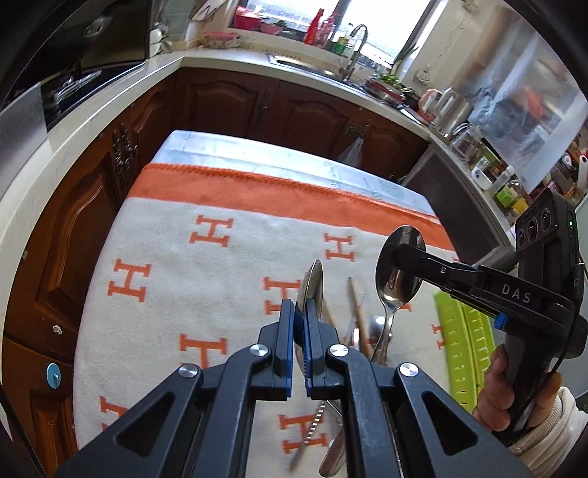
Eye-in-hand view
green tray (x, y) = 459,338
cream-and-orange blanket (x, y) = 220,294
